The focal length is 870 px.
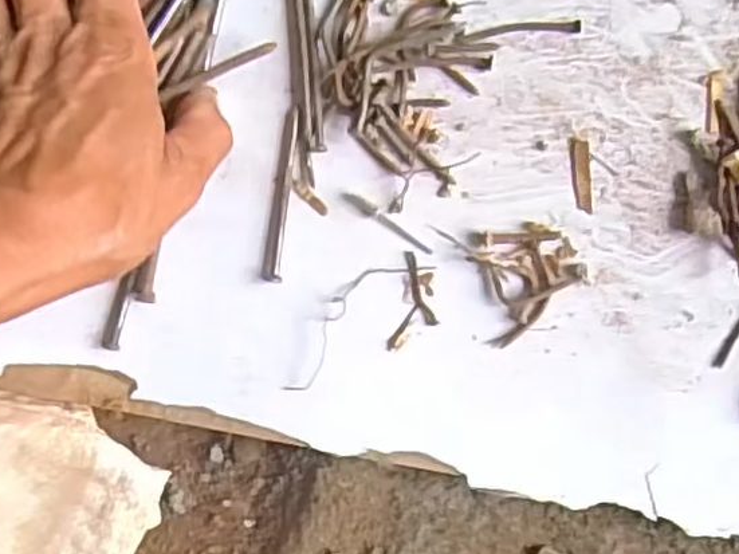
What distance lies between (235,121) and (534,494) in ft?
0.657

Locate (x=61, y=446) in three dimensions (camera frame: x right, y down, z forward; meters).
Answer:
(-0.130, 0.071, 0.362)

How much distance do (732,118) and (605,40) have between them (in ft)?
0.196

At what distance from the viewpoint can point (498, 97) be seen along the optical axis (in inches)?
14.24

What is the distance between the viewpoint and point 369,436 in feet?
1.183

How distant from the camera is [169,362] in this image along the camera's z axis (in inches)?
14.48

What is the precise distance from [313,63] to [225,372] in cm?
13.6

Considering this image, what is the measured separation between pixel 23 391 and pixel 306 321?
127 millimetres

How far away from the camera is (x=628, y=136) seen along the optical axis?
356mm

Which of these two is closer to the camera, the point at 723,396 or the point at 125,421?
the point at 723,396

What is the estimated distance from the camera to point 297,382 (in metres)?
0.363

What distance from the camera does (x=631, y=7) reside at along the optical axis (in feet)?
1.176

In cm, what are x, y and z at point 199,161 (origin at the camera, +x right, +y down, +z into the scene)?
(-6.5, -4.4, 32.9)

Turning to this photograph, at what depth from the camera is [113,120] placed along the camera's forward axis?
0.303m

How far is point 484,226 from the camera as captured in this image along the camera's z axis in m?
0.360

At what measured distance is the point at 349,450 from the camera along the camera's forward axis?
360 millimetres

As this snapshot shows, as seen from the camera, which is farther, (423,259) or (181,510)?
(181,510)

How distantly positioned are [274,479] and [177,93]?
17.5cm

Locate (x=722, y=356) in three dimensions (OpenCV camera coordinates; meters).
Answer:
(0.141, 0.032, 0.349)

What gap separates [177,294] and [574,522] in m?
0.194
